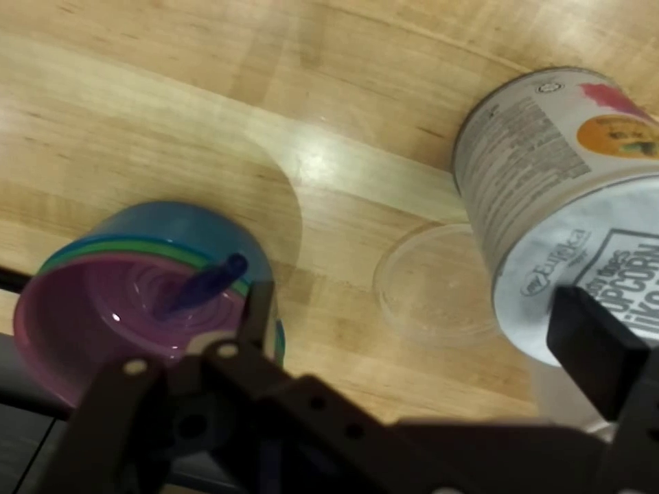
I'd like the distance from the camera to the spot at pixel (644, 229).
approximately 135 mm
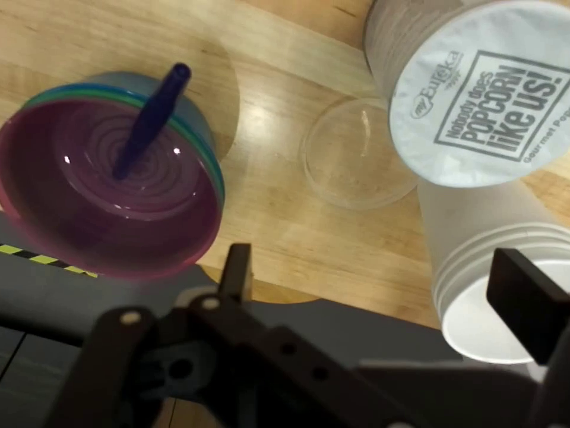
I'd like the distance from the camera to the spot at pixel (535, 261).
approximately 182 mm
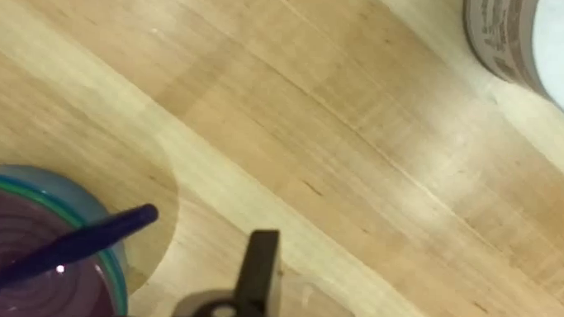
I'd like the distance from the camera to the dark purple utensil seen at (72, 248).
approximately 236 mm
